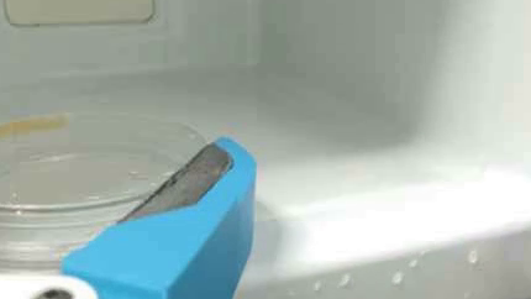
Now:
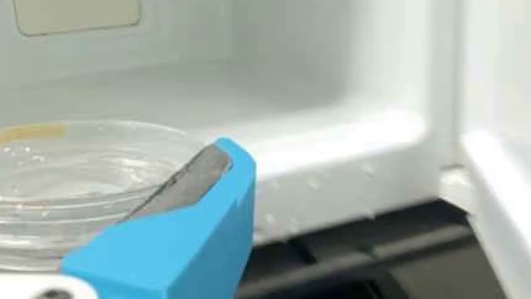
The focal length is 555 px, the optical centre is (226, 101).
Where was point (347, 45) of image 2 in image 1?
[428, 70]
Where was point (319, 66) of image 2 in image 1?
[380, 91]
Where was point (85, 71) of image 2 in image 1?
[85, 71]
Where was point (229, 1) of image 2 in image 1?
out of view
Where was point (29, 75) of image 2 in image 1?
[16, 74]
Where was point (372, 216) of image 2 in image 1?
out of view
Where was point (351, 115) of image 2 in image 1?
[432, 166]
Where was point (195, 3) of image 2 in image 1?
out of view
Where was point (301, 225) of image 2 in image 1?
out of view
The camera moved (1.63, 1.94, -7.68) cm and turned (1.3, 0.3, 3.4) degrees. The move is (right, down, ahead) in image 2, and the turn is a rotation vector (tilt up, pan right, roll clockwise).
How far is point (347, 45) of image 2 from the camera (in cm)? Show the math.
Match in image 1: (428, 70)
Lens distortion: small
Corrected for the turn = (428, 70) rotated by (-1.3, -0.3, -3.4) degrees = (423, 71)
Parallax in x = 423 - 347 = 76 px
Pixels from centre = 423 - 226 = 197 px
Depth = (focal length * move right - pixels from centre * move ahead) / parallax = (555 * 1.63 - 197 * (-7.68)) / 76 = (904.65 - (-1512.96)) / 76 = 2417.61 / 76 = 31.8 cm
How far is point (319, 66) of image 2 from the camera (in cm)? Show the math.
Match in image 1: (380, 91)
Lens distortion: small
Corrected for the turn = (380, 91) rotated by (-1.3, -0.3, -3.4) degrees = (376, 95)
Parallax in x = 376 - 319 = 57 px
Pixels from centre = 376 - 226 = 150 px
Depth = (focal length * move right - pixels from centre * move ahead) / parallax = (555 * 1.63 - 150 * (-7.68)) / 57 = (904.65 - (-1152)) / 57 = 2056.65 / 57 = 36.1 cm
